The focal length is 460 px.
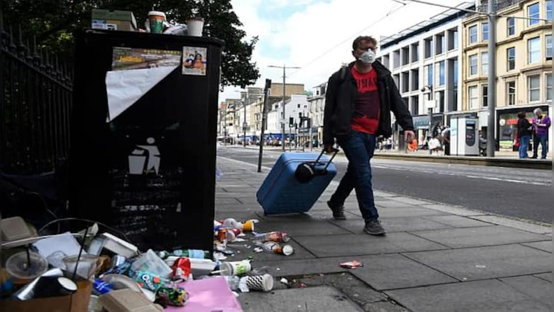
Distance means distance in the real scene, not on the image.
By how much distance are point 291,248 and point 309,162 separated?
4.71ft

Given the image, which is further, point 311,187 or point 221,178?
point 221,178

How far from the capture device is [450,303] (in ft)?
8.34

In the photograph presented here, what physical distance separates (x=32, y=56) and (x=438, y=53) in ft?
172

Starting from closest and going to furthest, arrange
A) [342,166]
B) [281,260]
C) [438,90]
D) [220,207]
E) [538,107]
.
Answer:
[281,260] < [220,207] < [342,166] < [538,107] < [438,90]

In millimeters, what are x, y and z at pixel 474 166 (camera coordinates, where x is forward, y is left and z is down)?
(18125, -7802, 419)

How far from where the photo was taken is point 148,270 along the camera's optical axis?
2533mm

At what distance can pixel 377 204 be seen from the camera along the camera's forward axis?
6.54 m

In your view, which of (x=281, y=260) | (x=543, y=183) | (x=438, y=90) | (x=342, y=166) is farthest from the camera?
(x=438, y=90)

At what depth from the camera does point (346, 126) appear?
169 inches

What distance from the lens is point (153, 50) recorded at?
2.88 meters

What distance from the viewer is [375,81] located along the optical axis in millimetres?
4520

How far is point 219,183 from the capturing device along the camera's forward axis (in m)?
9.67

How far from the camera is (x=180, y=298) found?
232 cm

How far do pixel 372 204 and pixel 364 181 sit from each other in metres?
0.22

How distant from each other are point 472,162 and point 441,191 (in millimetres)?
11948

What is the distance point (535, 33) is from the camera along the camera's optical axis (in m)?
37.4

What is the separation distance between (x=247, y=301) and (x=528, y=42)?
42762 mm

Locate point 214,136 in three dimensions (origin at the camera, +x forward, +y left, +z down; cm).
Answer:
(309, 42, -13)

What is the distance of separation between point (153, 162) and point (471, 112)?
45569mm

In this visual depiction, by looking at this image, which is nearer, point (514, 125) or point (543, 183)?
point (543, 183)

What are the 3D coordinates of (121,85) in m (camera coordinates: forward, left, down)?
(2.84, 0.96, -0.44)

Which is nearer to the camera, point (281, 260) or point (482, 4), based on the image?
point (281, 260)
